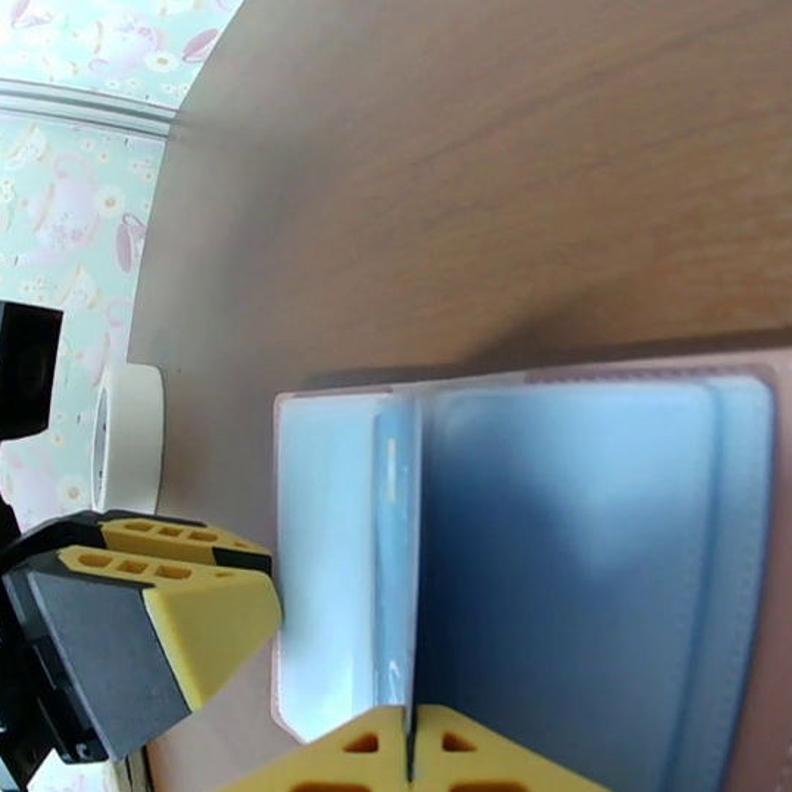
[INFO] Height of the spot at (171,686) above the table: 4.7 centimetres
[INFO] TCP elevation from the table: 2.0 centimetres
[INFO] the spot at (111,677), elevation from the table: 6.2 centimetres
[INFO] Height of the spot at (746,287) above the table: 0.0 centimetres
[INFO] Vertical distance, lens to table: 7.8 centimetres
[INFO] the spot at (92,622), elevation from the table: 6.6 centimetres
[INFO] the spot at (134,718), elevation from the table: 5.6 centimetres
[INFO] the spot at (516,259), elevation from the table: 0.0 centimetres
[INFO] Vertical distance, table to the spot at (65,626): 7.3 centimetres
